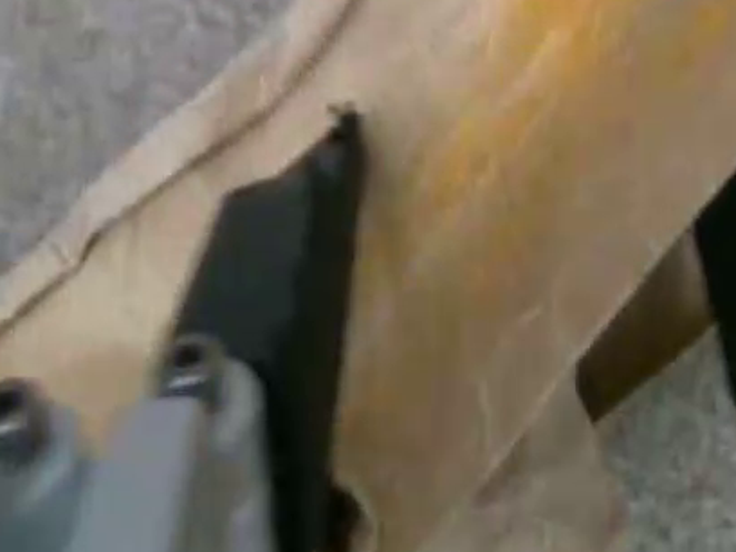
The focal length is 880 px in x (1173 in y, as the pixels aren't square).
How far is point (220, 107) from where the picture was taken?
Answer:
13.6 cm.
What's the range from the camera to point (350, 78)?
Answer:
13.3 cm.
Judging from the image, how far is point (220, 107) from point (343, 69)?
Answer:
1.9 cm.
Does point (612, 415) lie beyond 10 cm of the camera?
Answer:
Yes.
